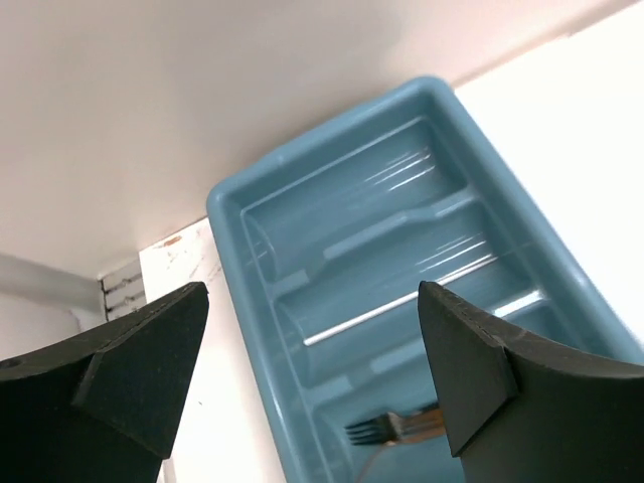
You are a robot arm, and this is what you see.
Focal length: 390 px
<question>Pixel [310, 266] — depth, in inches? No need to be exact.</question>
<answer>17 in.</answer>
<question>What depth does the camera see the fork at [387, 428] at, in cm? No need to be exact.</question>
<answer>39 cm.</answer>
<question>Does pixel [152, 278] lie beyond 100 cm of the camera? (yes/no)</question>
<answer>No.</answer>
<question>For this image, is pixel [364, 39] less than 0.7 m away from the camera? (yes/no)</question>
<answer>Yes.</answer>
